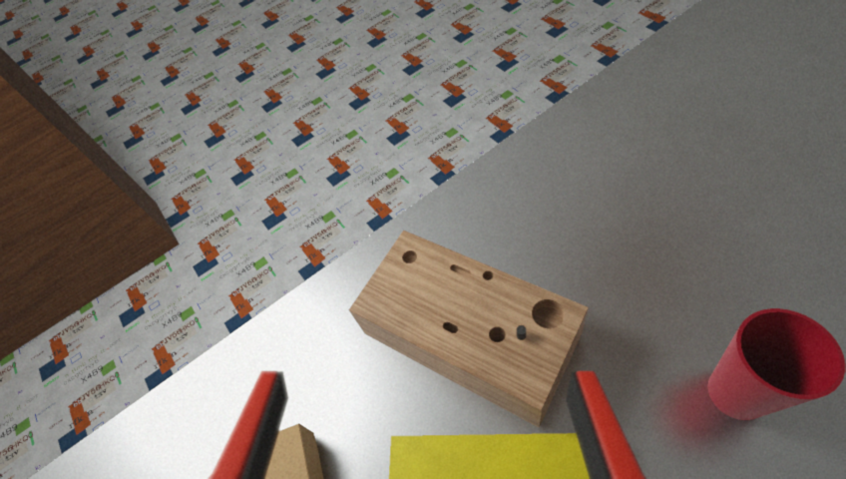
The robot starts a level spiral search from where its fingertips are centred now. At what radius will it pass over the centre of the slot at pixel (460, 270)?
8.2 inches.

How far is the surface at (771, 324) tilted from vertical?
6 degrees.

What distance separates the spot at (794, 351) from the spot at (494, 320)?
9.4 inches.

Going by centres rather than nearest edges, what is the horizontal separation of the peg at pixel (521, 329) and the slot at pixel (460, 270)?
3.5 inches.

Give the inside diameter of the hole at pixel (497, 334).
0.6 inches.

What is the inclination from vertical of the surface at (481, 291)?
90 degrees.

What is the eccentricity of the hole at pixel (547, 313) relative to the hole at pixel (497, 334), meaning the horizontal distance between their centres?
2.0 inches.

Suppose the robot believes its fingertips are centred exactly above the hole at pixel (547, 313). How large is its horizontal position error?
6.6 inches.

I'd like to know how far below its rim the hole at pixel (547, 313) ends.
0.7 inches.

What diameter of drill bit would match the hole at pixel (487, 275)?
0.4 inches.

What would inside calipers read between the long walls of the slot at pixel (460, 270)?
0.3 inches.

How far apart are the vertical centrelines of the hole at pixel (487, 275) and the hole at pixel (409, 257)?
3.3 inches.

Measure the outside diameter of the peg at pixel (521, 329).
0.3 inches.

